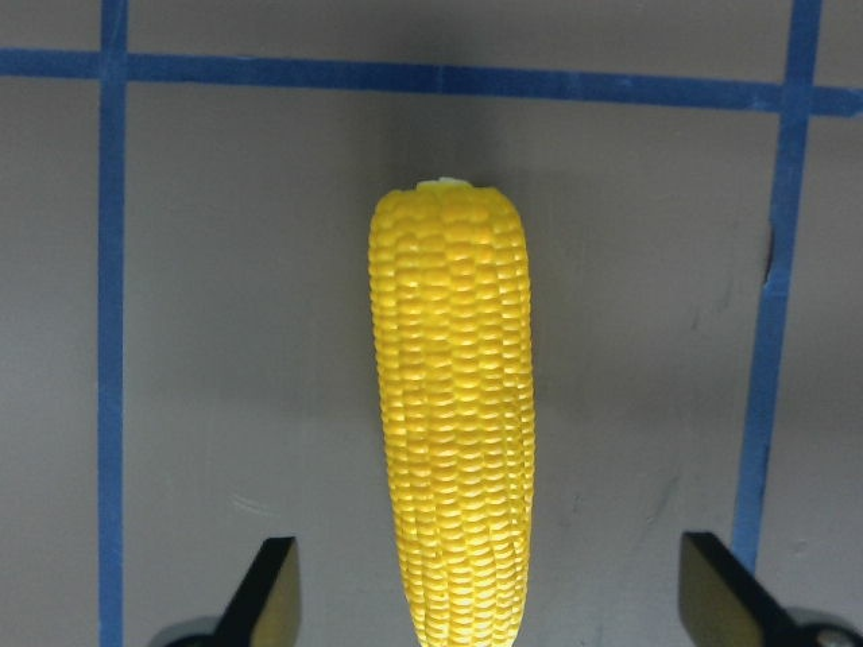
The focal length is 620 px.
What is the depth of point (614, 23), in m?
0.21
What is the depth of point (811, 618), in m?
0.23
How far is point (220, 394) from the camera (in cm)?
23.2
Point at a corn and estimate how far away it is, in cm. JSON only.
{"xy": [448, 255], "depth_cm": 17.7}
